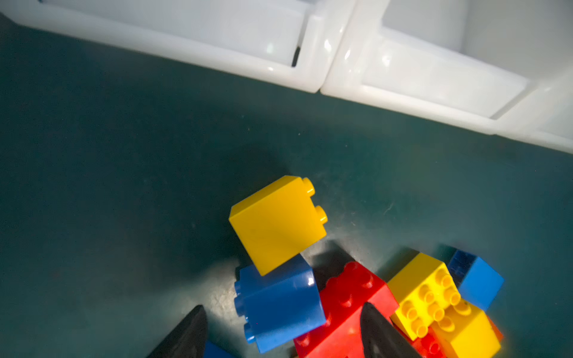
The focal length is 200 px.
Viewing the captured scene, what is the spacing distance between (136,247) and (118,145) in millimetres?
54

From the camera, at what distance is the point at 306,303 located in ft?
0.344

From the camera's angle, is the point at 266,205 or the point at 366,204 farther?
the point at 366,204

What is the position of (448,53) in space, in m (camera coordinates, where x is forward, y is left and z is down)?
(0.090, -0.074, -0.056)

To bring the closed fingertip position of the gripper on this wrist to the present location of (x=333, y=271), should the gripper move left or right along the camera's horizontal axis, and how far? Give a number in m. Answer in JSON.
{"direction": "right", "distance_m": 0.036}

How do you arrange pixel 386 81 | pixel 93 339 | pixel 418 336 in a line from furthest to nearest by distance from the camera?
pixel 418 336 > pixel 93 339 > pixel 386 81

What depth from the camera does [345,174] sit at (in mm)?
137

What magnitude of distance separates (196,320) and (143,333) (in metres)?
0.071

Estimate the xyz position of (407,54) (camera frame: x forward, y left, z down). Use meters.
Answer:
(0.086, -0.053, -0.053)

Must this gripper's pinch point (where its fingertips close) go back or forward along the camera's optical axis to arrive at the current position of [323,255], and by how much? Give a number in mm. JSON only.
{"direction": "forward", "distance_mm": 46}

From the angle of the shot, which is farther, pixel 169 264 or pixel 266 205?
pixel 169 264

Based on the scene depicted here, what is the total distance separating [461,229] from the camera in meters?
0.166

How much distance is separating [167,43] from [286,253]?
99mm

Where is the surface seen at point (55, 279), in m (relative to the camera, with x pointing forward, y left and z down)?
(0.107, 0.123, 0.047)

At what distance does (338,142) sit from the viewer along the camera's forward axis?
13.3 cm

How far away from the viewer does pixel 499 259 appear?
7.12 inches

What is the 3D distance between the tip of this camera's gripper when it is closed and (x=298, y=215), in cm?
3.8

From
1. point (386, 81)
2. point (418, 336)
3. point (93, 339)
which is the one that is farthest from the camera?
point (418, 336)

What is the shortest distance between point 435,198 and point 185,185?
181 mm

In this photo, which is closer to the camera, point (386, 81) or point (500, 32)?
point (386, 81)

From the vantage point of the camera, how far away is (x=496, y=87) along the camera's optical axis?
0.103 metres

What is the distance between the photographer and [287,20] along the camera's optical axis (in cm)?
7.6

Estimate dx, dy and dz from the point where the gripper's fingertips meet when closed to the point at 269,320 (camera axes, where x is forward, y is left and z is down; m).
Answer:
(0.007, 0.008, 0.014)

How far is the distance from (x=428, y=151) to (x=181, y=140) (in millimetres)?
169

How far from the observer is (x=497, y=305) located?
0.188 m

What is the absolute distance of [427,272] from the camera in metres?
0.142

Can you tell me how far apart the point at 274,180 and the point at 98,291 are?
115mm
